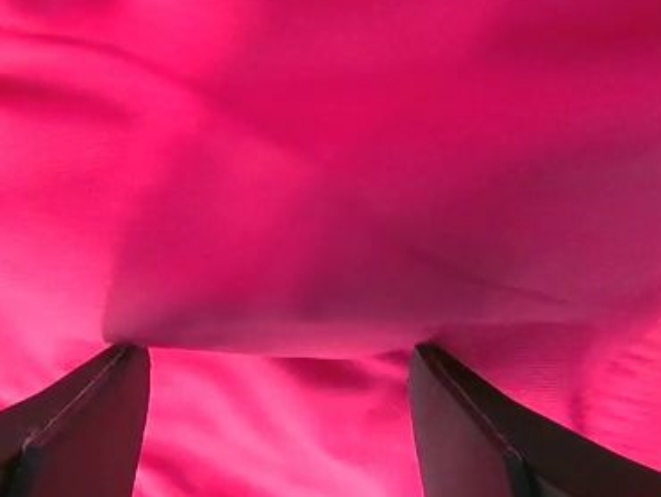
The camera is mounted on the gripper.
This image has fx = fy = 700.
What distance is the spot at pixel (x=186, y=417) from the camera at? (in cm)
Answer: 18.8 cm
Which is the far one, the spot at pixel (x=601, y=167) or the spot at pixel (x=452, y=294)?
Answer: the spot at pixel (x=452, y=294)
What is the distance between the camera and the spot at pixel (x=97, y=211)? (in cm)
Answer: 13.7 cm
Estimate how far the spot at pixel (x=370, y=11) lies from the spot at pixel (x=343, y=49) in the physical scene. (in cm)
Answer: 0.8 cm
